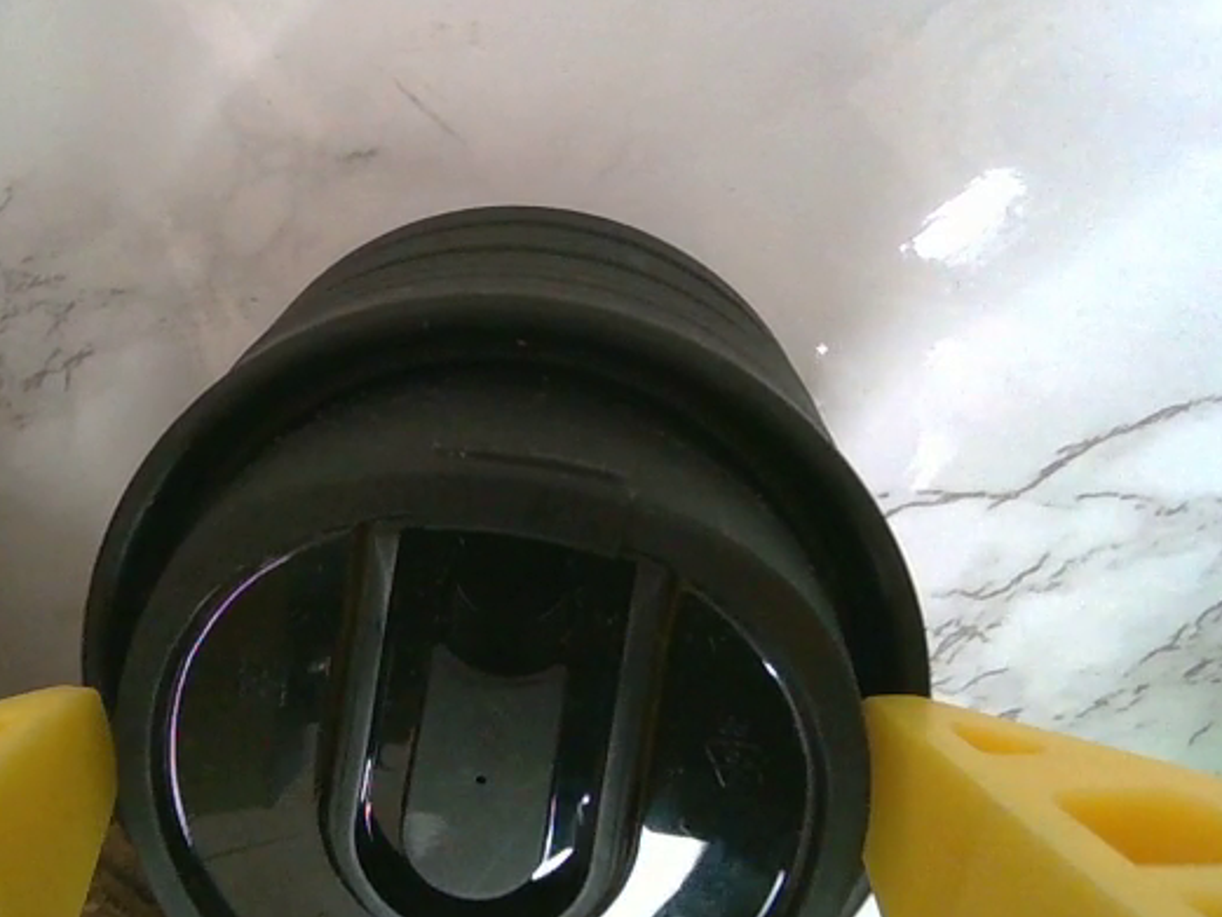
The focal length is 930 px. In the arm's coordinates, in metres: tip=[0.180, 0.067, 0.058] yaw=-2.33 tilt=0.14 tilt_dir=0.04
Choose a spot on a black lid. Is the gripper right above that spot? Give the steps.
Black lid: at (500, 589)
Spot straight below the gripper: (480, 733)
Error right in the image ≈ 0.003 m
Error up in the image ≈ 0.020 m
Image right, in the arm's axes = (cos(yaw), sin(yaw)) = (cos(-2.33), sin(-2.33)) = (-0.688, -0.725)
Image up, in the arm's axes = (-sin(yaw), cos(yaw)) = (0.725, -0.688)
Move = error right × image right + error up × image up = 0.003 × (-0.688, -0.725) + 0.020 × (0.725, -0.688) = (0.012, -0.016) m
New position = tip + move = (0.180, 0.067) + (0.012, -0.016) = (0.192, 0.051) m
Distance to move = √(0.012² + (-0.016)²) = 0.02000 m
Lined up (within 0.02 m)? 0.02000 ≥ 0.02, so no
